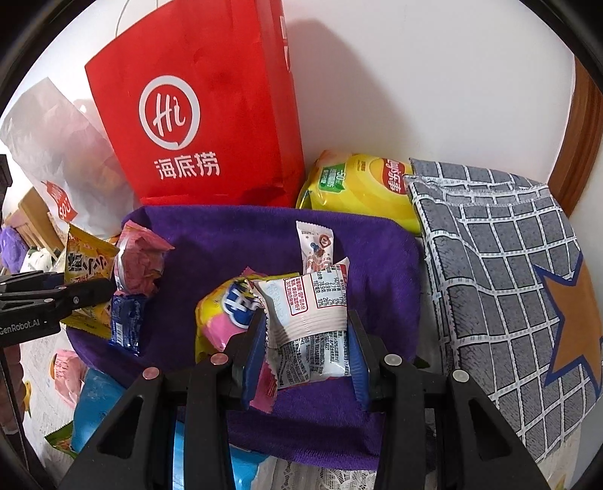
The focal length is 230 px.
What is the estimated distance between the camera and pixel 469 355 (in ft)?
0.361

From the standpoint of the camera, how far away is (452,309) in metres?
0.131

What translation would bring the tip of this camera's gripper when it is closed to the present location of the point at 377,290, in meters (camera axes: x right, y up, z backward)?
(0.058, 0.008, -0.057)

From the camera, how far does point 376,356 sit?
79 mm

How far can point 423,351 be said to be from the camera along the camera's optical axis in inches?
6.45

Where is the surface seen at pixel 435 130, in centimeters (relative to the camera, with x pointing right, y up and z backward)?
(17.5, 17.1, -24.6)

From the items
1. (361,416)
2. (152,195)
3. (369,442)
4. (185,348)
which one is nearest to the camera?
(369,442)

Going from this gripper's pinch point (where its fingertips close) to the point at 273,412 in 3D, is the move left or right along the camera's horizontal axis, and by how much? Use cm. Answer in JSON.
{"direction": "left", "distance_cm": 2.5}

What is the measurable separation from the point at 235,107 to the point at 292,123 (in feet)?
0.276

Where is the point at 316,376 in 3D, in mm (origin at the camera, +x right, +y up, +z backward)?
(5, -59, -103)

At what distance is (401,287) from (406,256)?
33 millimetres

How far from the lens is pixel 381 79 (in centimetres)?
21.2

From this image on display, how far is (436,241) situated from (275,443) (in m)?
0.180

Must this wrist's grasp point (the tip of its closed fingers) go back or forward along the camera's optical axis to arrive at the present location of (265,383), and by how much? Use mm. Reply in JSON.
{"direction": "back", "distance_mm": 26}

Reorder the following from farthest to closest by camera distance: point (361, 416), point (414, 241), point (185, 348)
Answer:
1. point (414, 241)
2. point (185, 348)
3. point (361, 416)

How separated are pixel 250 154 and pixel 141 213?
191 millimetres

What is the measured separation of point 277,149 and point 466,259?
18.3 cm

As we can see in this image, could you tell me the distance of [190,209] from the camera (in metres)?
0.252

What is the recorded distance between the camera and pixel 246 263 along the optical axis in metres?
0.230

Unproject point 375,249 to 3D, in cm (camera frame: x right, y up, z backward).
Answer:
(6.4, 0.6, -20.7)

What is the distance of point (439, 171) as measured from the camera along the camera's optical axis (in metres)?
0.225

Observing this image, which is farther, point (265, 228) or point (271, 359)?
point (265, 228)

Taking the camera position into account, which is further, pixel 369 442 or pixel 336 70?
pixel 336 70

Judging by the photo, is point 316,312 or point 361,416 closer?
point 316,312

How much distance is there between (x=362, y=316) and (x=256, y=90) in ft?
0.663

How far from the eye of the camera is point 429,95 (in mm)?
212

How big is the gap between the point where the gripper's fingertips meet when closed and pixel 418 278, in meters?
0.105
